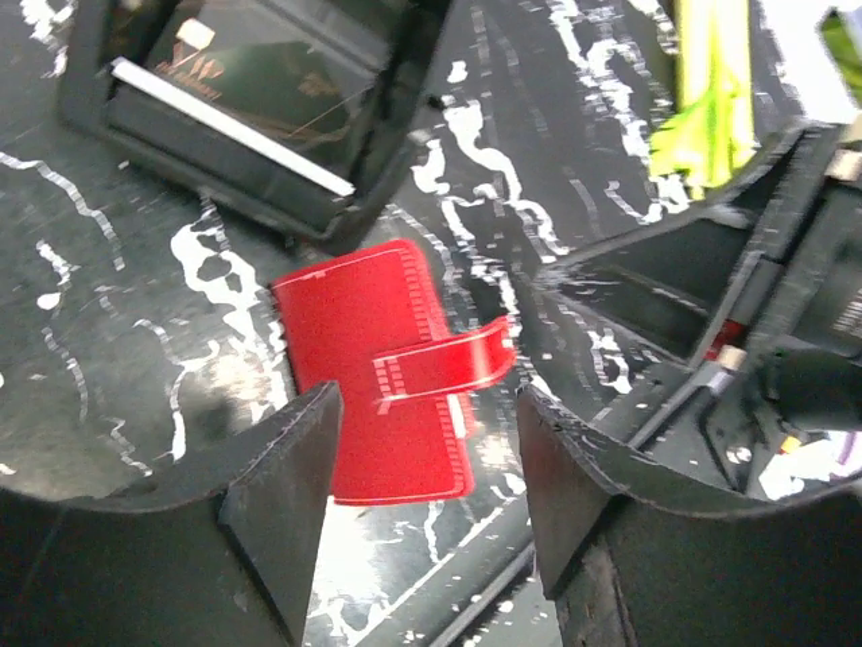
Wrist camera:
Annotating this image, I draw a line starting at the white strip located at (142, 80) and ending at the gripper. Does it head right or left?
Right
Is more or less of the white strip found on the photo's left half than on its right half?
More
